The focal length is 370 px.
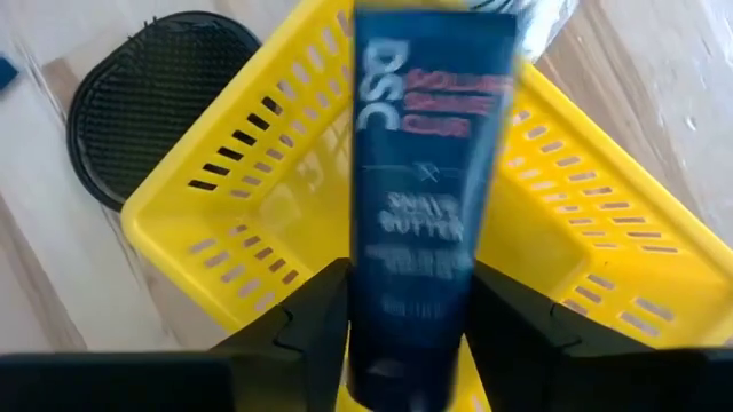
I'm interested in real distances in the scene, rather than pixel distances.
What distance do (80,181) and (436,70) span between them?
0.542 feet

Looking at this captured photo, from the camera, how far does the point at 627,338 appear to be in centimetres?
6.0

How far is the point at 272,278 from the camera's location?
13.8cm

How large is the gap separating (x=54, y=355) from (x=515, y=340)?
0.226ft

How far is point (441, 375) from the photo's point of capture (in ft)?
0.282

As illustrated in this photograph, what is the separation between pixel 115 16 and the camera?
0.161 metres

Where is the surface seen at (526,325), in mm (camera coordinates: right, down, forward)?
(28, 22, 67)

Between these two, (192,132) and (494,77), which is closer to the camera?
(494,77)

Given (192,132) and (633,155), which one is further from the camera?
(633,155)

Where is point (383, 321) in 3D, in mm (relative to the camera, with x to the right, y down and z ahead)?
(2, 26, 84)

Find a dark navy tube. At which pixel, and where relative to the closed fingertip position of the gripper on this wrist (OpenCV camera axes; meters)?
(423, 196), offset (0.000, -0.020, -0.032)

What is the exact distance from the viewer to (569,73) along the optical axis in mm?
157

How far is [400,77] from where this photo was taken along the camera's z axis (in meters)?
0.072

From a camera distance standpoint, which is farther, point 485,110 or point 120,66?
point 120,66

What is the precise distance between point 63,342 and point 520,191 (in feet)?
0.704

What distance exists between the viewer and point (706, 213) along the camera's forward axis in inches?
6.22

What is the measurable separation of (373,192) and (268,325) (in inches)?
1.30

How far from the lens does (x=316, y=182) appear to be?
16.0cm
